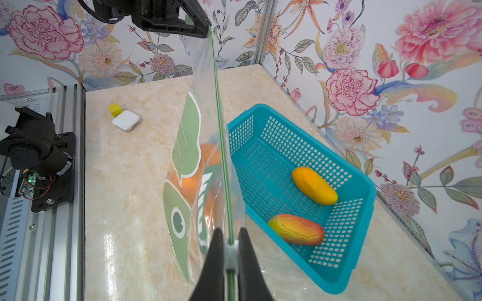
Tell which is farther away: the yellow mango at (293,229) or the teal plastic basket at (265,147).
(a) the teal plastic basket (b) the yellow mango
a
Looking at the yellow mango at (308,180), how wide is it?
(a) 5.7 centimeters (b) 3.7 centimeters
a
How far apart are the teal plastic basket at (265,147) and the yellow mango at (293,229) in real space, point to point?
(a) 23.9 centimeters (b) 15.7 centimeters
a
